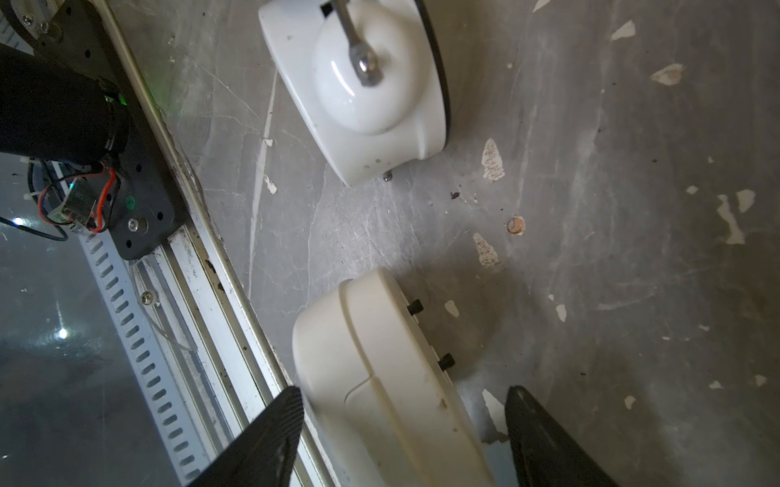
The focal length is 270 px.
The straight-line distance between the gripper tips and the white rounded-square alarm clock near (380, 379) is 0.7 inches.
